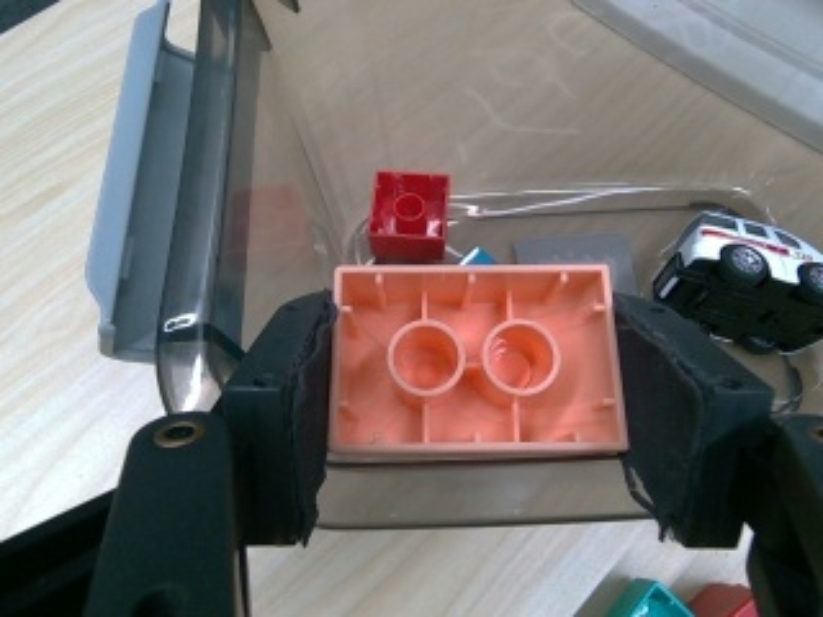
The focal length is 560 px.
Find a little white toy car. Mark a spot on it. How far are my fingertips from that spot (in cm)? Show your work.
Where the fingertips would meet: at (468, 346), depth ≈ 11.4 cm
Little white toy car: at (744, 278), depth ≈ 19.9 cm
Forward = object depth - fingertip depth = 19.9 - 11.4 = 8.5 cm
Right of the fingertips ≈ 10.6 cm
Down from the fingertips ≈ -1.8 cm
Total distance = √(forward² + right² + down²) = √(8.5² + 10.6² + (-1.8)²) = 13.7 cm
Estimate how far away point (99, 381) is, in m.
0.232
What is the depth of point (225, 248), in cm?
11.5
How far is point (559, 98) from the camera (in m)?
0.288
